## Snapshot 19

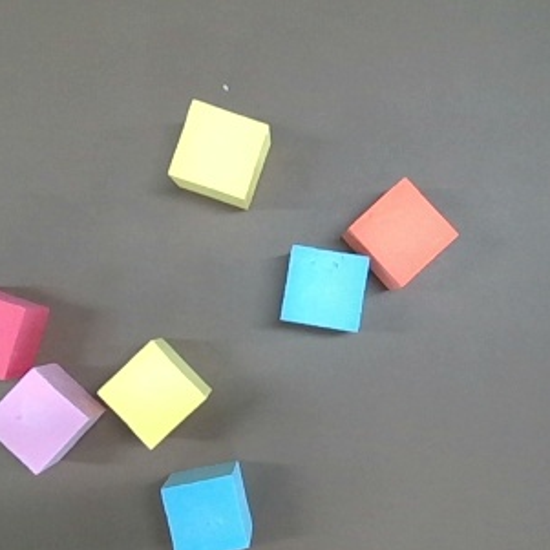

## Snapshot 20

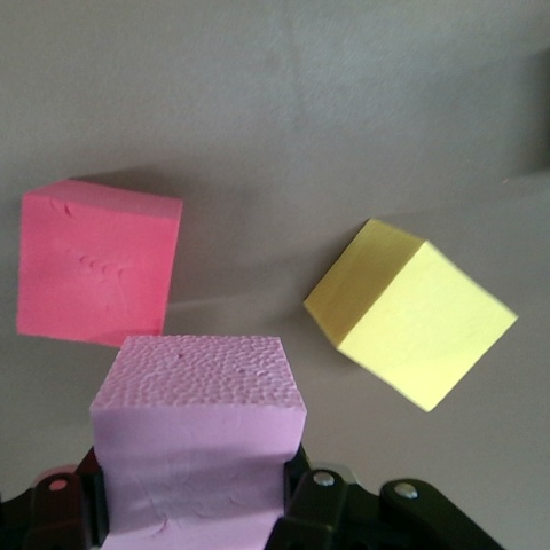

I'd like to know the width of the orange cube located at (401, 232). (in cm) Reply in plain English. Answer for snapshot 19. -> The true width of the orange cube located at (401, 232) is 6.4 centimetres.
